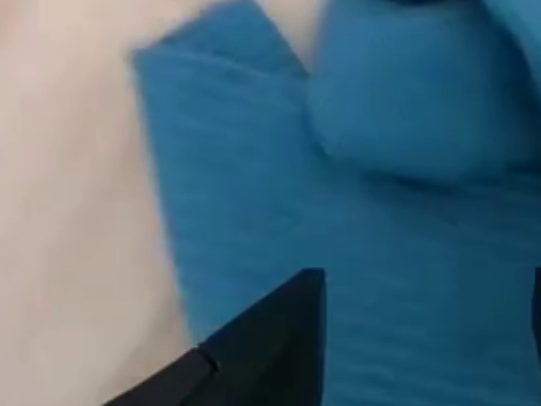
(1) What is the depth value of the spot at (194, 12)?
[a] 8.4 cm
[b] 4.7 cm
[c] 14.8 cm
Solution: [c] 14.8 cm
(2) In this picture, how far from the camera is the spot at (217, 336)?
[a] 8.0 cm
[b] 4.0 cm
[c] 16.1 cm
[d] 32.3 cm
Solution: [a] 8.0 cm
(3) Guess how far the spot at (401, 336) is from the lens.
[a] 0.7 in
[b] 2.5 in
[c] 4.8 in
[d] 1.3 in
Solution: [c] 4.8 in
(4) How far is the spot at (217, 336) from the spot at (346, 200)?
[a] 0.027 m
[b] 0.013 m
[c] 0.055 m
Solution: [c] 0.055 m
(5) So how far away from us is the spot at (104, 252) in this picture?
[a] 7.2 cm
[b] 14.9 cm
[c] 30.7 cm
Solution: [b] 14.9 cm
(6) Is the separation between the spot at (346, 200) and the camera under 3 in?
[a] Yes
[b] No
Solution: [b] No
